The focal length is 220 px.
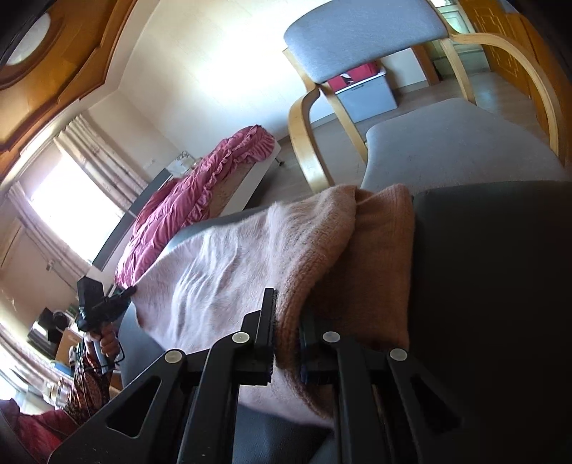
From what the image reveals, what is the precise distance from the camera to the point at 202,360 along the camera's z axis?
0.210 feet

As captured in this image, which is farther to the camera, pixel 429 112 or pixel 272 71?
pixel 272 71

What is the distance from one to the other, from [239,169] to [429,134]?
1393 mm

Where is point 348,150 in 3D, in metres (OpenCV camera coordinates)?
(0.474, -0.636, 1.450)

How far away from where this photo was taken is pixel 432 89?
1252 millimetres

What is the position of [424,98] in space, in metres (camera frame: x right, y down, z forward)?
(1.170, -1.155, 1.247)

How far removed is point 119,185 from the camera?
2471 mm

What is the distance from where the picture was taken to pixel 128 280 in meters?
1.222

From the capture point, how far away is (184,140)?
9.929 feet

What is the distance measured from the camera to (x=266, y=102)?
218.2 cm

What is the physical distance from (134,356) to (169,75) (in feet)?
10.575

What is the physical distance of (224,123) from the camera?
8.542ft

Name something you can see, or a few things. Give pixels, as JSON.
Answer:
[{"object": "cushion", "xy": [493, 271]}]

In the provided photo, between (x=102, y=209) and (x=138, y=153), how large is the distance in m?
1.068

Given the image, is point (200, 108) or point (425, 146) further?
point (200, 108)

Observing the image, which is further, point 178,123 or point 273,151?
point 178,123

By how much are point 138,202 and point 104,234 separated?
2.249 feet

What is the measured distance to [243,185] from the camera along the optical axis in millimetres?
1585
